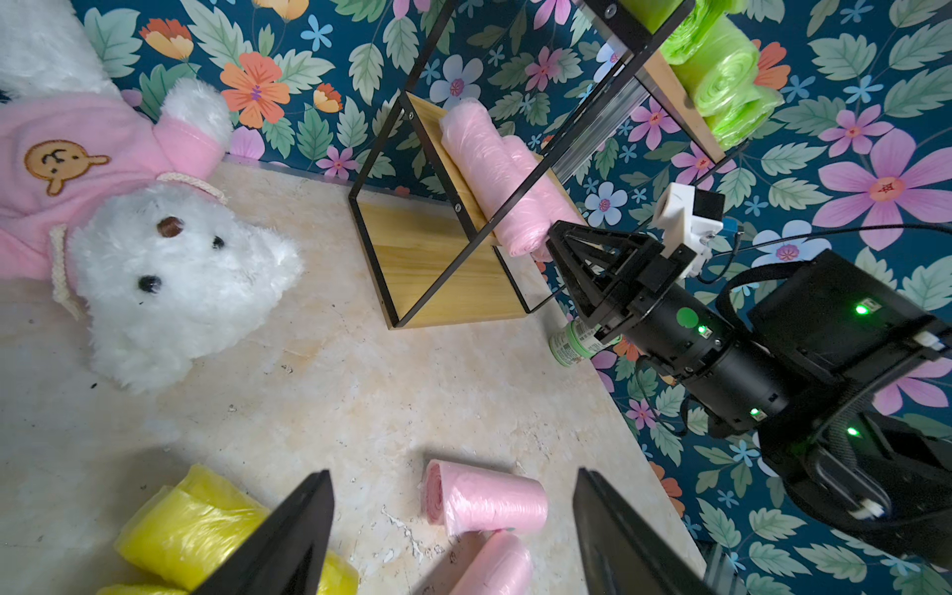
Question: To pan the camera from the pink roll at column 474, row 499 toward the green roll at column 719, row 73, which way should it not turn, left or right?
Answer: left

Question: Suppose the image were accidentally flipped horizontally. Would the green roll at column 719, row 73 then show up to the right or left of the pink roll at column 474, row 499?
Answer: left

